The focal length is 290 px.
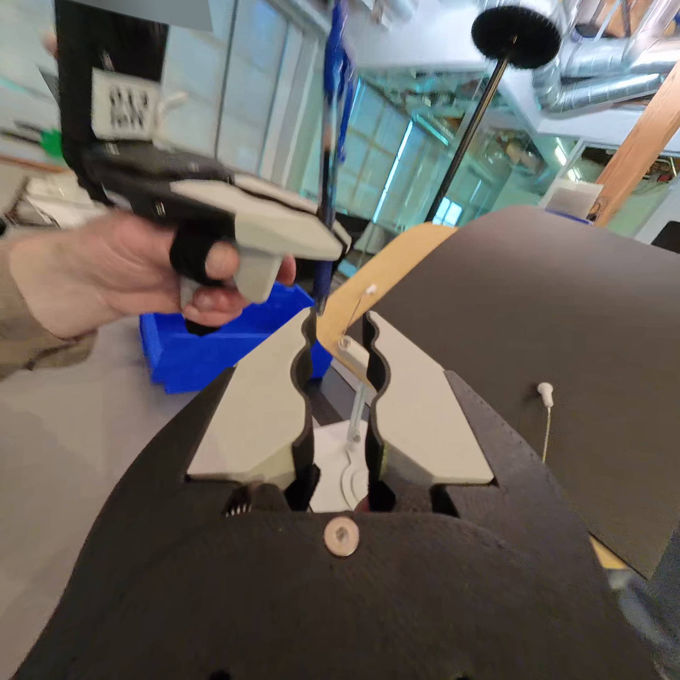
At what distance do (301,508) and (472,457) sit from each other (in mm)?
297

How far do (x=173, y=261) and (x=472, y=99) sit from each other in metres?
5.06

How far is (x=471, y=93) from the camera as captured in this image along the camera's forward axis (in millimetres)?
3845

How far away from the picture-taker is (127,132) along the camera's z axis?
6.84 inches

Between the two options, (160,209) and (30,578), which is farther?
(30,578)

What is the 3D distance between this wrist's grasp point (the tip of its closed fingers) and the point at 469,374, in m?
0.17

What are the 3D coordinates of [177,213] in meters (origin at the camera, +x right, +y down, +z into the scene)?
(-0.081, -0.063, 0.142)

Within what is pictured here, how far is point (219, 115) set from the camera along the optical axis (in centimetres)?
416.5

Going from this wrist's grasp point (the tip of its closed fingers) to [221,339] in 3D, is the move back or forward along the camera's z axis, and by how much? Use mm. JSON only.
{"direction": "forward", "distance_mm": 218}

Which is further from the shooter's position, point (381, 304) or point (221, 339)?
point (221, 339)

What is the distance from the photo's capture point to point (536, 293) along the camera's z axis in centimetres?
30.5

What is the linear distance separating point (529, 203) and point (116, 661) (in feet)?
19.20

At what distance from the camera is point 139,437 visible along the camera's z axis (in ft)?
1.06

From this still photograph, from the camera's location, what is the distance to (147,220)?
0.530ft

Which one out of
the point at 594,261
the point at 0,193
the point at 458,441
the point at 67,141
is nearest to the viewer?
the point at 458,441

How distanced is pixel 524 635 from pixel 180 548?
0.05 meters

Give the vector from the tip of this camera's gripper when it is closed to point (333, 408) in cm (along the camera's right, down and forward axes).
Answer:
(-1.1, 13.2, 33.2)

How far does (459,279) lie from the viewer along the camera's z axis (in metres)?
0.33

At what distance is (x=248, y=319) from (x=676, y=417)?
0.61 metres

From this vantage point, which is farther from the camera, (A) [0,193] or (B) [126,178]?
(A) [0,193]

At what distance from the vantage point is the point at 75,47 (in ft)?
0.44

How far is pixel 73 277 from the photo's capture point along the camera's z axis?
193mm

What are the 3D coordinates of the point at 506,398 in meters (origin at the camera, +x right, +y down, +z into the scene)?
(0.146, 0.052, 0.250)

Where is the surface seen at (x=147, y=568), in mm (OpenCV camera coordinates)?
(-31, 37, 46)

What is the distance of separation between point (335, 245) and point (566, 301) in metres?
0.27

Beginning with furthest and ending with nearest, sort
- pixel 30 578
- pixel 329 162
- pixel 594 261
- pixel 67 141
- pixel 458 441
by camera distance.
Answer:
pixel 594 261 > pixel 30 578 > pixel 67 141 > pixel 329 162 > pixel 458 441

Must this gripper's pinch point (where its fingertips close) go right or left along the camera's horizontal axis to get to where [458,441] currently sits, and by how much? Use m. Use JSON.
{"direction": "right", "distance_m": 0.029}
